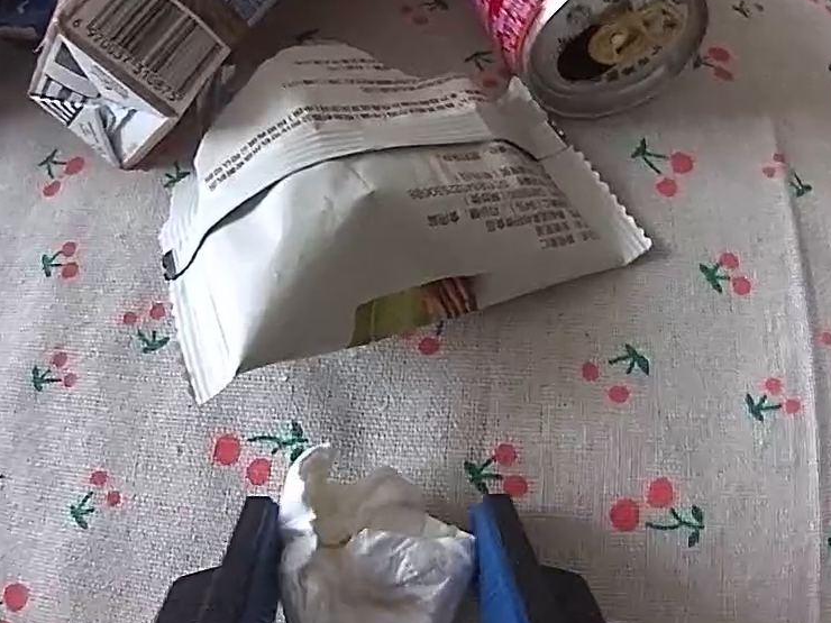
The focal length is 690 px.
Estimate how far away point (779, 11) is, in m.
0.170
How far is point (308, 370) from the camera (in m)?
0.140
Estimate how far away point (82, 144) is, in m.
0.173
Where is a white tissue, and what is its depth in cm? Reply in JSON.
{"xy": [377, 577], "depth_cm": 10.6}
